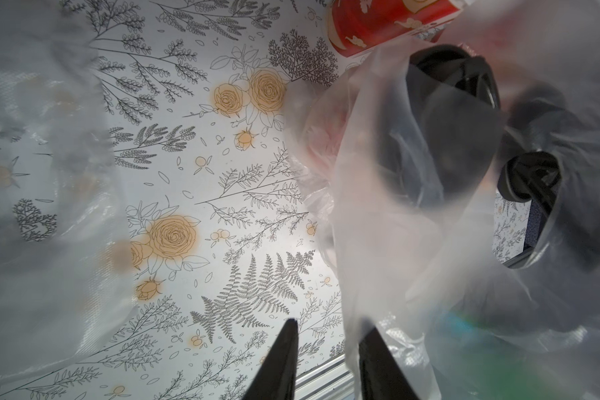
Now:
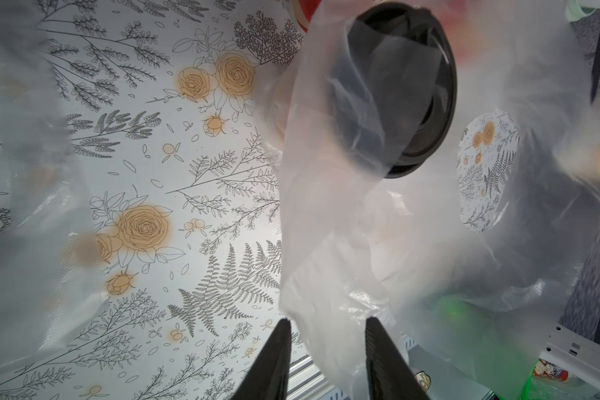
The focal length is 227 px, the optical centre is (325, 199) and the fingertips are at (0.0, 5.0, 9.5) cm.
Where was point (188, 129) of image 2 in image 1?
[220, 143]
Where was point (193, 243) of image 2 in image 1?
[218, 253]
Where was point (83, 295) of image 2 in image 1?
[116, 301]
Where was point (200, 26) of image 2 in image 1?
[237, 43]
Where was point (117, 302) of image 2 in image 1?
[144, 307]
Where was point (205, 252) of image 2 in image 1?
[228, 262]
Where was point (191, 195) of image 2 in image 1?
[218, 206]
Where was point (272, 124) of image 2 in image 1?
[304, 144]
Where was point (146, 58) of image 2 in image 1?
[185, 75]
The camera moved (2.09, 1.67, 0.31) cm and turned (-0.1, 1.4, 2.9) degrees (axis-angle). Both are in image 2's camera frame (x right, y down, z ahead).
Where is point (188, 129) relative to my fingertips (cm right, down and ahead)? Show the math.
In image 1: (220, 143)
Lens distortion: small
Without the rotation = (220, 143) rotated by (0.1, -1.4, -2.9) degrees = (210, 148)
Shift in x = 210 − 188 = 22 px
Pixels from centre = 210 − 325 = -115 px
Depth = (focal length × move right − pixels from centre × move ahead) ÷ shift = (227 × 2.09 − (-115) × 0.31) ÷ 22 = (474.43 − (-35.65)) ÷ 22 = 510.08 ÷ 22 = 23.2 cm
Right of the camera ≈ -14.0 cm
Down from the camera ≈ -6.7 cm
Offset = (right, down, depth) − fingertips = (-14.0, -6.7, 23.2) − (0.0, 5.0, 9.5) = (-14.0, -11.7, 13.7) cm
If I closed now, would that point be between the fingertips? no
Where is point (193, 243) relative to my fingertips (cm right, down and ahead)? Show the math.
In image 1: (218, 253)
Lens distortion: small
Without the rotation = (218, 253) rotated by (0.1, -1.4, -2.9) degrees = (214, 259)
Shift in x = 214 − 193 = 21 px
Pixels from centre = 214 − 325 = -111 px
Depth = (focal length × move right − pixels from centre × move ahead) ÷ shift = (227 × 2.09 − (-111) × 0.31) ÷ 21 = (474.43 − (-34.41)) ÷ 21 = 508.84 ÷ 21 = 24.2 cm
Right of the camera ≈ -14.0 cm
Down from the camera ≈ 4.4 cm
Offset = (right, down, depth) − fingertips = (-14.0, 4.4, 24.2) − (0.0, 5.0, 9.5) = (-14.0, -0.6, 14.7) cm
If I closed now, would that point be between the fingertips? no
